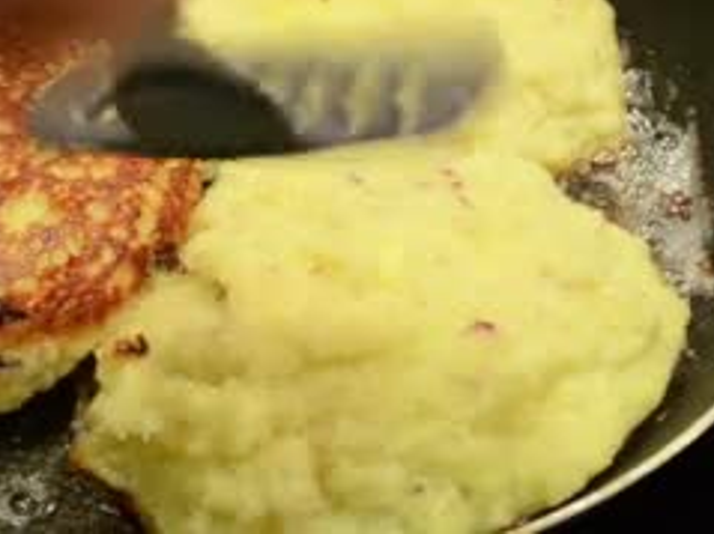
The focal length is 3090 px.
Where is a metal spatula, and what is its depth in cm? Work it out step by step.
Location: (264, 93)
Edges: (31, 117), (491, 76)
Apparent size = √((491 − 31)² + (117 − 76)²) = 462 px
Actual size ≈ 10.0 cm
Distance from the camera = focal length × actual size / apparent size = 3090 × 10.0 / 462 = 66.9 cm
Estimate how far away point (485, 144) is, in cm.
67.3
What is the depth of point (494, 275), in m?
0.629
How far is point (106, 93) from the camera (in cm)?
67.4
